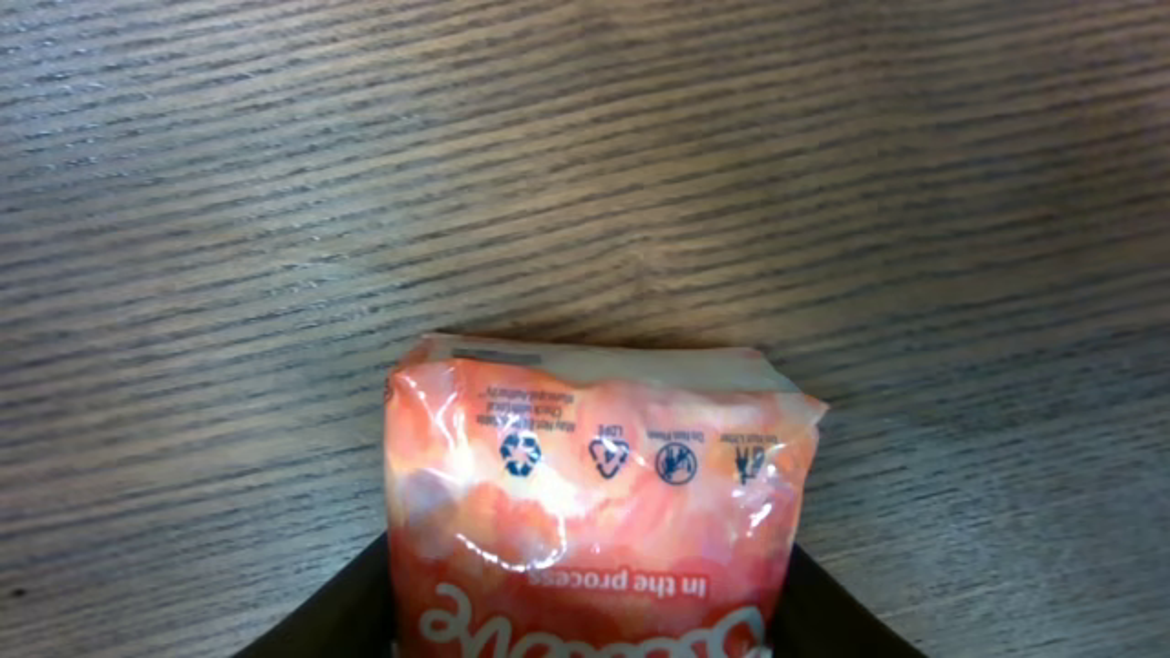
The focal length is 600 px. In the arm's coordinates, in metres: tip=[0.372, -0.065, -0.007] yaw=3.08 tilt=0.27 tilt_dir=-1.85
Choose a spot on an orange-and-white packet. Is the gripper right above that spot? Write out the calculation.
Orange-and-white packet: pixel (598, 466)
Going straight down, the gripper lands at: (580, 540)
Offset right in the image ≈ 0.002 m
Offset up in the image ≈ 0.023 m
Image right, in the arm's axes = (cos(yaw), sin(yaw)) = (cos(3.08), sin(3.08)) = (-0.998, 0.062)
Image up, in the arm's axes = (-sin(yaw), cos(yaw)) = (-0.062, -0.998)
Move = offset right * image right + offset up * image up = 0.002 * (-0.998, 0.062) + 0.023 * (-0.062, -0.998) = (-0.003, -0.023) m
New position = tip + move = (0.372, -0.065) + (-0.003, -0.023) = (0.369, -0.088) m
Length of the move = sqrt((-0.003)^2 + (-0.023)^2) = 0.023 m
Lined up (within 0.02 m)? 0.023 >= 0.02, so no
